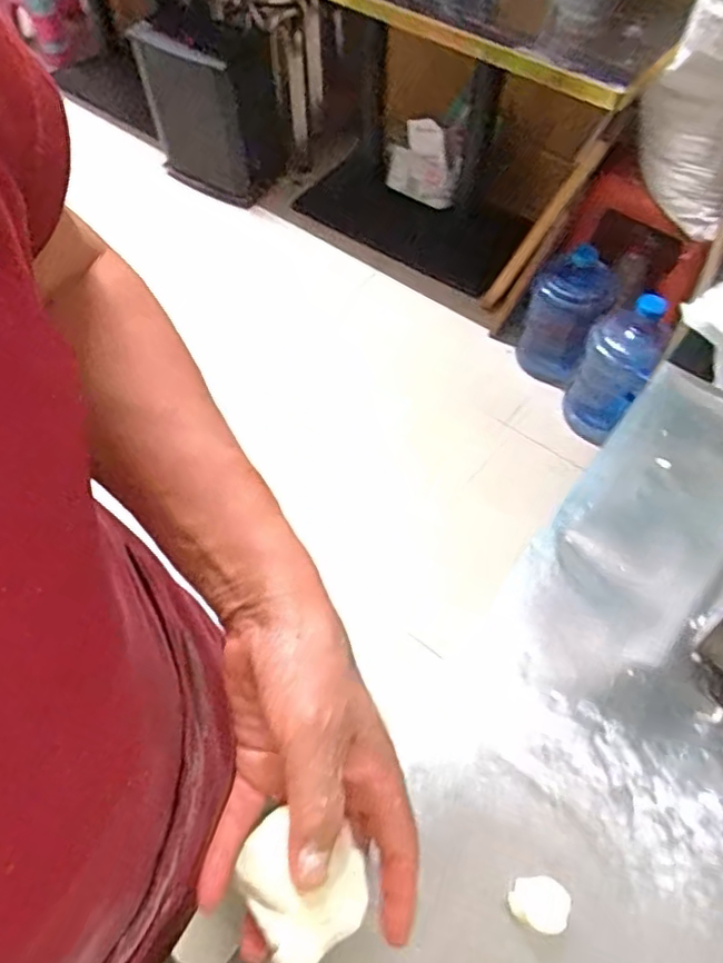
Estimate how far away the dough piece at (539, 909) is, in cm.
49.3
